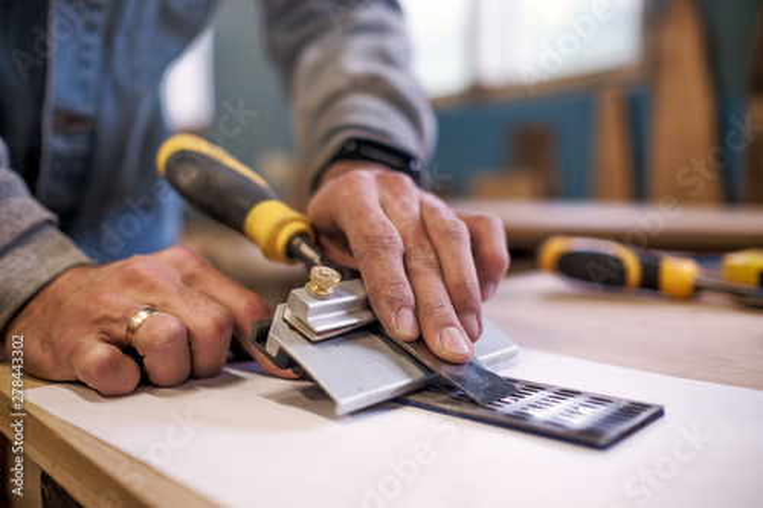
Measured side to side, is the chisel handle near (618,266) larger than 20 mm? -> Yes
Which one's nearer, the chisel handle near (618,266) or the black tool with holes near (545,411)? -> The black tool with holes, I think.
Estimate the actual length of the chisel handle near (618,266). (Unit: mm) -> Approximately 123 mm.
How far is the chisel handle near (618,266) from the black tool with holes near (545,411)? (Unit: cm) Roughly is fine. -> That's roughly 29 cm.
